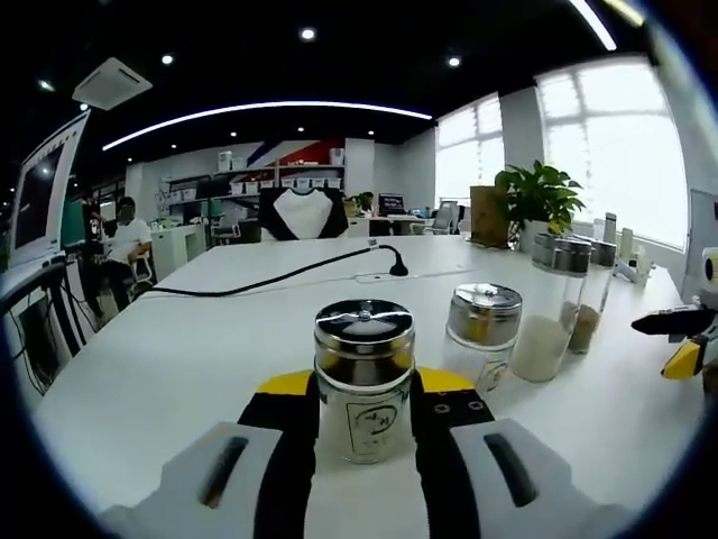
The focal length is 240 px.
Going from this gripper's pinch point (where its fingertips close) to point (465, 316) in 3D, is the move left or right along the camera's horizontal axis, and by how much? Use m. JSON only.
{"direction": "right", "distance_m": 0.054}

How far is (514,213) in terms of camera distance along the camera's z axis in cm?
74.2

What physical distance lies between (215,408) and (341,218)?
116.9cm

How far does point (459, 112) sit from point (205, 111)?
165.12 inches

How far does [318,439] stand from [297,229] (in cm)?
108.2

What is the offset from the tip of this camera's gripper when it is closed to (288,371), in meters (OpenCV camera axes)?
(-0.065, 0.040, 0.058)

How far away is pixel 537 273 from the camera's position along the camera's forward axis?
14.6cm

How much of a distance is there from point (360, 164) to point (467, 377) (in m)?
5.400

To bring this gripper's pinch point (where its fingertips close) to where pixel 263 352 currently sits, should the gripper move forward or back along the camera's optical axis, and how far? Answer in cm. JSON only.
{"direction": "forward", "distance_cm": 8.1}

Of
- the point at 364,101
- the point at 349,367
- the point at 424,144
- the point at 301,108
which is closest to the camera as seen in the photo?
the point at 349,367

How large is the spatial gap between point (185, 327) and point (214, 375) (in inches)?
4.72

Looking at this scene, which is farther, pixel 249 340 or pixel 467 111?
pixel 467 111

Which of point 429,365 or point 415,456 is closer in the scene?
point 415,456

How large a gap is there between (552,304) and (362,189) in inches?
206.43

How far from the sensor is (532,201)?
684 millimetres

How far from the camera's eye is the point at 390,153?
526.4cm

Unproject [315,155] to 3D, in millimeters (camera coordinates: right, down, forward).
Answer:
(-1144, -2480, 4776)

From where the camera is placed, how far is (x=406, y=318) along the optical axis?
0.321 ft

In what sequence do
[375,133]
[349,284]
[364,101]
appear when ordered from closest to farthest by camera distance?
[349,284] < [364,101] < [375,133]

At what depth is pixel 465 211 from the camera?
5.869 ft

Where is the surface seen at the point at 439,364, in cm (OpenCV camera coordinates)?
(6.6, 8.9, 19.3)

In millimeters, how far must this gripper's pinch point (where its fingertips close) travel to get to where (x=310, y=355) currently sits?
103

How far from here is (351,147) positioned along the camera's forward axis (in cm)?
483.5

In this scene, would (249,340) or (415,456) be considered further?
(249,340)

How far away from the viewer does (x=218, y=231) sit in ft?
12.994

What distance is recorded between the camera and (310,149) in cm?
472.8

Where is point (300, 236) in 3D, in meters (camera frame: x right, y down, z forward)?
(-0.326, -0.147, 1.113)
